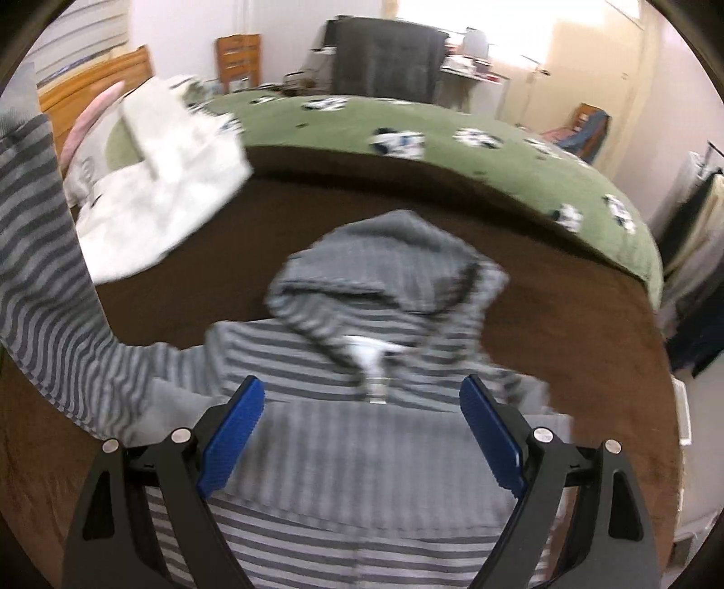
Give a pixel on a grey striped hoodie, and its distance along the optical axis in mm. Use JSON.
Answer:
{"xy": [371, 431], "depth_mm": 252}

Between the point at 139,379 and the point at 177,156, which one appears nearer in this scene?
the point at 139,379

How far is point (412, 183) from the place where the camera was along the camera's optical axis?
47.8 centimetres

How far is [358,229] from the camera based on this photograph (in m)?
0.414

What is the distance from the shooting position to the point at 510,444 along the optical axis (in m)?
0.067

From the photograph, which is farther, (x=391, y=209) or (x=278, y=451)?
(x=391, y=209)

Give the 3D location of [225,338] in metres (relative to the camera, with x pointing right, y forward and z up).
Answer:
(-0.153, 0.288, -0.041)

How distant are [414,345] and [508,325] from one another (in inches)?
6.30

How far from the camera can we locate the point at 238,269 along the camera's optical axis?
382 mm

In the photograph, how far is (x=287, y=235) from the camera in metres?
0.433

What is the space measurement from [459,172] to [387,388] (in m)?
0.391

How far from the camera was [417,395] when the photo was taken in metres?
0.282

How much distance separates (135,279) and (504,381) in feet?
1.845

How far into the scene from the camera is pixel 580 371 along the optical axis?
321mm

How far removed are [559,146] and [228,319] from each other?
6.043ft

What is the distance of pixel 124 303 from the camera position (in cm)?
32.0

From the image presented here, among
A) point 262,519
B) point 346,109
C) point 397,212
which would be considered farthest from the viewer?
point 346,109

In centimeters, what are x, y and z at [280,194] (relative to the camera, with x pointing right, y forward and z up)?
(-15.7, 50.4, 21.1)

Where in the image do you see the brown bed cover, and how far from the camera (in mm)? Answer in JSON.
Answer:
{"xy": [566, 317], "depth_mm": 381}
